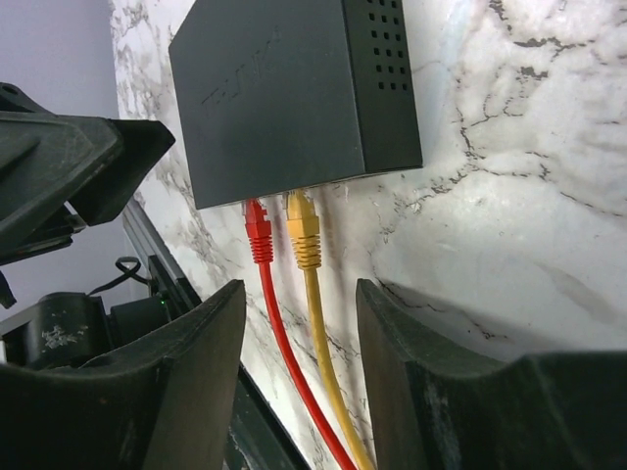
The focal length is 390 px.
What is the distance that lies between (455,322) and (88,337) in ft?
1.149

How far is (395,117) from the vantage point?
11.6cm

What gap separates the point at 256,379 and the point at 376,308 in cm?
19.8

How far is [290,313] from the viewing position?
0.708 ft

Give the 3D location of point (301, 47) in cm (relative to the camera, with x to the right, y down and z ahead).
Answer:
(-0.5, -6.1, 12.3)

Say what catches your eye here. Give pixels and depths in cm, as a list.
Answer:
- yellow plug (304, 230): 15.8 cm
- red plug (259, 235): 19.5 cm

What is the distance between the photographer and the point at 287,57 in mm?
130

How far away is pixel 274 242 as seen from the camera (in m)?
0.216

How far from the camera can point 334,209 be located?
0.165 meters

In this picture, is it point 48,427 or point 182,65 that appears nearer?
point 48,427

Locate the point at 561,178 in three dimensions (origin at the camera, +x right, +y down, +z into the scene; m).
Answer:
(0.059, -0.014, 0.091)

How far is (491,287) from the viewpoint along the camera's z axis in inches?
4.37

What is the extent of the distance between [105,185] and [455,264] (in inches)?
7.38

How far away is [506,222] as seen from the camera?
10.4cm

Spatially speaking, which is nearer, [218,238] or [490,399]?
[490,399]

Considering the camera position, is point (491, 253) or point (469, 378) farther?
point (491, 253)

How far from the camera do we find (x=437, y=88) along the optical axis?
0.114m

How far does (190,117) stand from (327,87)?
12.9cm
